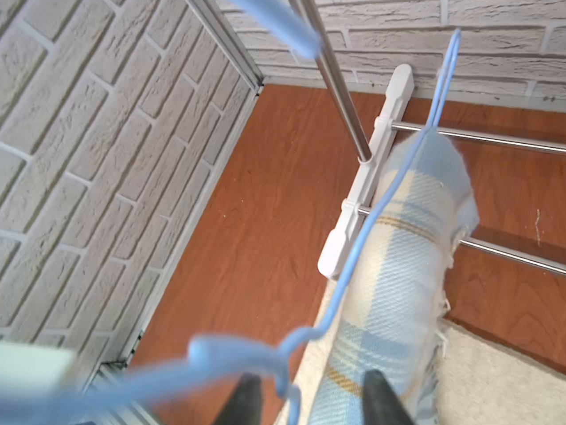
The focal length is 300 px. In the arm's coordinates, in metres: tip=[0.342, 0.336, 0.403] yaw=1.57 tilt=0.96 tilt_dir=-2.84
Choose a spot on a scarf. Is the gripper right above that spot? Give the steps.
Scarf: pixel (402, 244)
Going straight down, the gripper lands at: (424, 374)
Error right in the picture ≈ 0.017 m (as if seen from straight overhead; perspective puts the point's pixel left of the landing spot)
Error up in the picture ≈ 0.091 m
Picture right, in the arm's axes = (cos(yaw), sin(yaw)) = (cos(1.57), sin(1.57)) = (0.001, 1.000)
Picture up, in the arm's axes = (-sin(yaw), cos(yaw)) = (-1.000, 0.001)
Move = error right × picture right + error up × picture up = 0.017 × (0.001, 1.000) + 0.091 × (-1.000, 0.001) = (-0.091, 0.017) m
Goal = tip + move = (0.342, 0.336) + (-0.091, 0.017) = (0.251, 0.353) m
Length of the move = √((-0.091)² + 0.017²) = 0.093 m
Lined up (within 0.02 m)? 0.093 ≥ 0.02, so no
